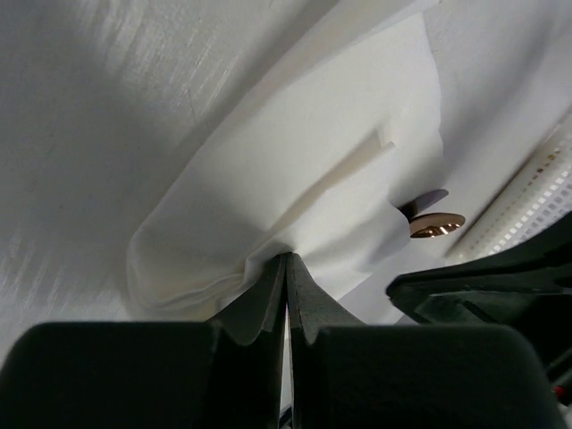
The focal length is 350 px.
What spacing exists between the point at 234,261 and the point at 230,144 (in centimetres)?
5.2

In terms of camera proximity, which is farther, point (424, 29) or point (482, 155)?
point (482, 155)

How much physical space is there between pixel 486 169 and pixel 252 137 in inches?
12.01

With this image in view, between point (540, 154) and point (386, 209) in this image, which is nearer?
point (386, 209)

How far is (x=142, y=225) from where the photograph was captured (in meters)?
0.09

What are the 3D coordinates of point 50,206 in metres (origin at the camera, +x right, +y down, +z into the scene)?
(-0.046, -0.002, 0.073)

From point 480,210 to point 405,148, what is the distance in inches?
14.25

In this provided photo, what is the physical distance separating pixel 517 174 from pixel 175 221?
532 millimetres

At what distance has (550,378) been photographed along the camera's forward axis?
17.5 cm

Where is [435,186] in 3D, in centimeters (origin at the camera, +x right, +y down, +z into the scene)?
(11.2, -2.0, 25.0)

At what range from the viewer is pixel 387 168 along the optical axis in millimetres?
169

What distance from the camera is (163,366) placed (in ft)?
0.10

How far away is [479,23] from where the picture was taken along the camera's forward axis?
137mm

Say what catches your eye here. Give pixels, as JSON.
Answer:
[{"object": "wooden utensil", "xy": [435, 223]}]

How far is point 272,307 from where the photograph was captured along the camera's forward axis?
0.09 metres

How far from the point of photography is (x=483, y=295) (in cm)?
18.4

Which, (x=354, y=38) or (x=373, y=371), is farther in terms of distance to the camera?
(x=354, y=38)

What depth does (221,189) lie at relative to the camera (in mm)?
101
